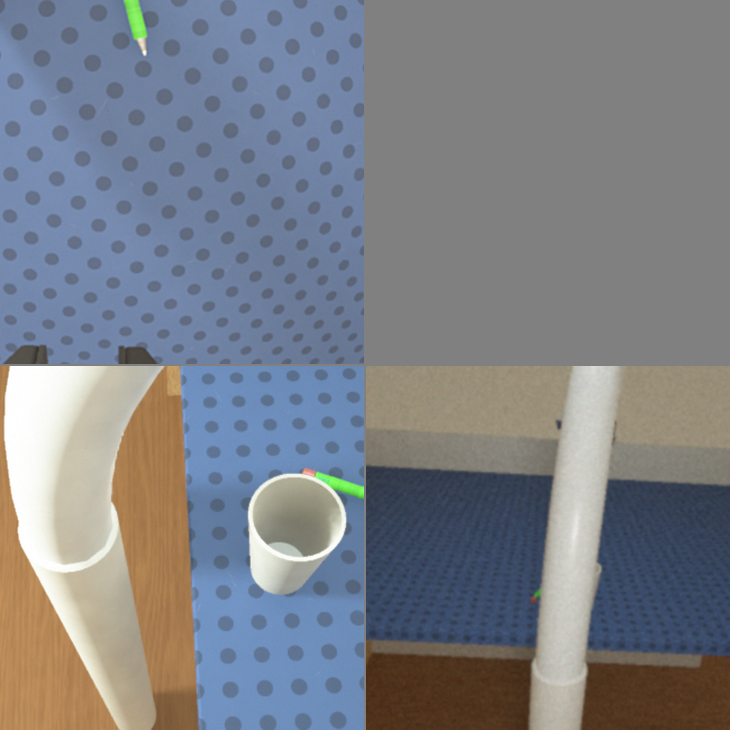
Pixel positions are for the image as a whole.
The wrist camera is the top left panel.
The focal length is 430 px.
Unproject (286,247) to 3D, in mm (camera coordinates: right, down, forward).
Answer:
(107, 65, 422)

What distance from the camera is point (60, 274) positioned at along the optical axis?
39.3 centimetres

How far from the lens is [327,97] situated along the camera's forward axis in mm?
372

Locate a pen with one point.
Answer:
[131,1]

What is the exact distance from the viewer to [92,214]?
1.234 ft

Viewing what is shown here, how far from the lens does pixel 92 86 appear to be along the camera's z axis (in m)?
0.336

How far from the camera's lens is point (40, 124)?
1.114 feet

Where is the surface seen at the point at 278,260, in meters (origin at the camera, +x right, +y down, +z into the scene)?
(0.100, 0.079, 0.426)

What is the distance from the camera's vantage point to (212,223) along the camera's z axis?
1.308 feet

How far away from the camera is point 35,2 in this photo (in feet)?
0.995

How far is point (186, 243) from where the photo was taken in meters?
0.402

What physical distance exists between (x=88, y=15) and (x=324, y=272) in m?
0.347
